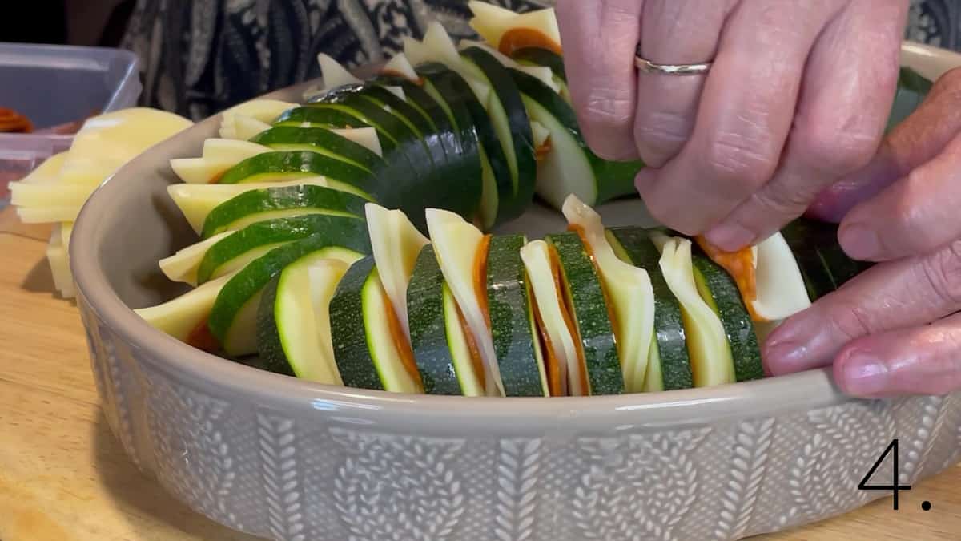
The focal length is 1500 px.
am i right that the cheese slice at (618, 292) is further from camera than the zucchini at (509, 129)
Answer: No
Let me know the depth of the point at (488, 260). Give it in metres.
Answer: 0.381 metres
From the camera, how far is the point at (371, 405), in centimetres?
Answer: 34.1 centimetres
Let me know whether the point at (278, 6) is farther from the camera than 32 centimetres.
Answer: Yes
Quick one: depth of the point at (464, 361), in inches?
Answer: 14.4 inches
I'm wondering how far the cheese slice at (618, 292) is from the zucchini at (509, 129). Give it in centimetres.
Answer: 12.6 centimetres
